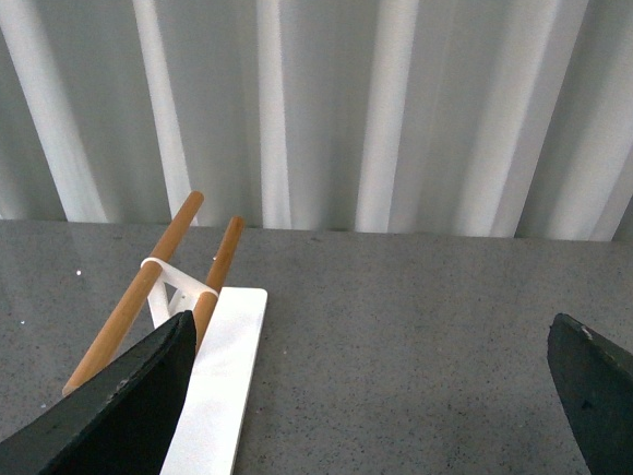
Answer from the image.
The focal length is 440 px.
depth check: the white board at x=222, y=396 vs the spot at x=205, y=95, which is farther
The spot at x=205, y=95

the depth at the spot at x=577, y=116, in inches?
22.8 in

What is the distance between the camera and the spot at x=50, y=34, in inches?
20.7 in

